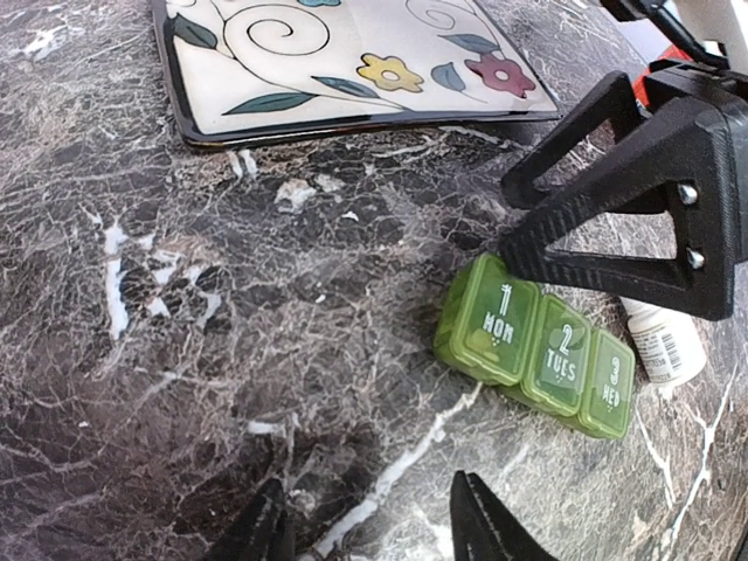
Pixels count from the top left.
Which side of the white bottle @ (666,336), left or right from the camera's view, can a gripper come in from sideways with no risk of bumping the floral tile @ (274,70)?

right

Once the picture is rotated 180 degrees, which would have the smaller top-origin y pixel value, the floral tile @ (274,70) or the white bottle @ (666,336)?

the white bottle

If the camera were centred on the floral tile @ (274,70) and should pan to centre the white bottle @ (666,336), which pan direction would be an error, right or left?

left

